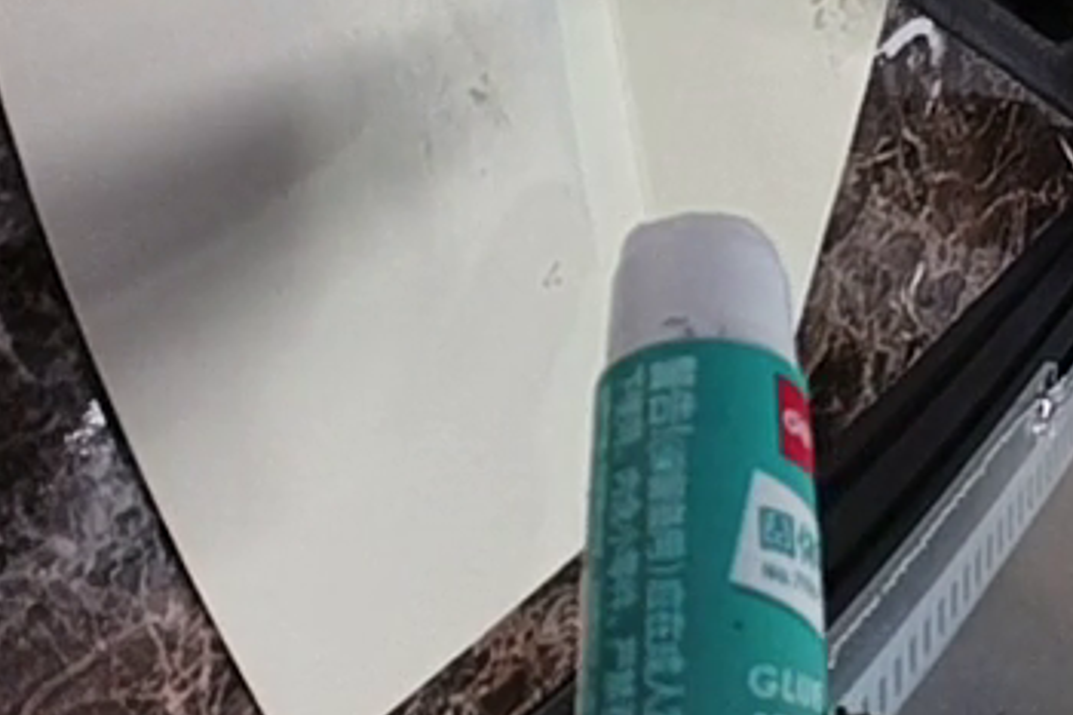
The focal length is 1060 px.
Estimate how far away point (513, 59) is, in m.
0.169
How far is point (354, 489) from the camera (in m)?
0.152
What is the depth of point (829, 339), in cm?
26.7
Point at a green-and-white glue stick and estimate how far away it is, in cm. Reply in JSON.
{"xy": [700, 695], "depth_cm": 7.9}
